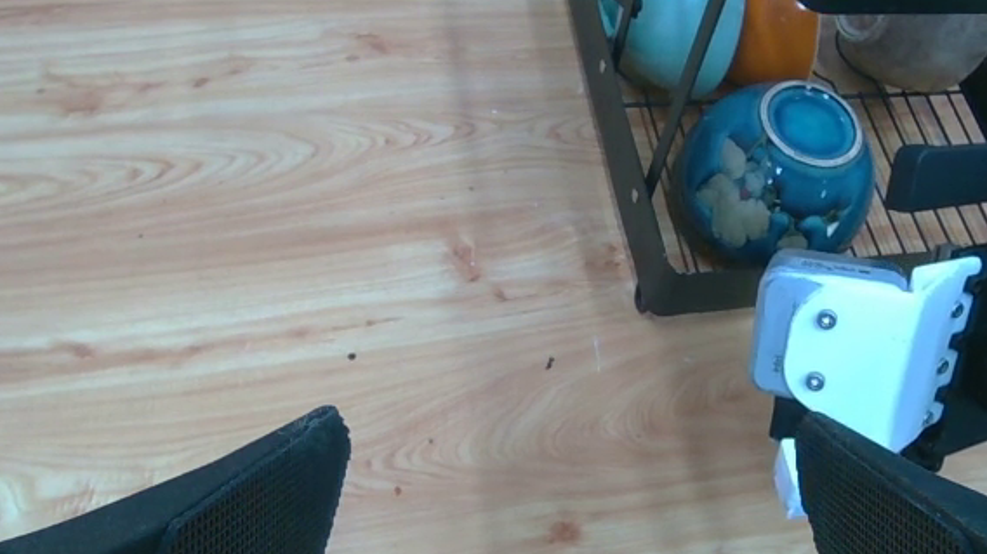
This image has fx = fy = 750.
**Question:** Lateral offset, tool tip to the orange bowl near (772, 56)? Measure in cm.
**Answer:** Approximately 11.7 cm to the right.

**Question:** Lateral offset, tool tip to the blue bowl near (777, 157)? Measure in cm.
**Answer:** Approximately 10.6 cm to the right.

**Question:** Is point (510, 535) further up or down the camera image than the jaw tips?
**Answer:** In the camera image, point (510, 535) appears further down.

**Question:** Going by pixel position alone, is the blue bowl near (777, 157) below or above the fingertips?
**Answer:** The blue bowl near (777, 157) appears above the fingertips in the picture.

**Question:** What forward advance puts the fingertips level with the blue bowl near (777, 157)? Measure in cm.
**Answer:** Close to 24.9 cm.

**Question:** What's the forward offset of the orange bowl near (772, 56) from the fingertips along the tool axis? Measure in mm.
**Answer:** Close to 346 mm.

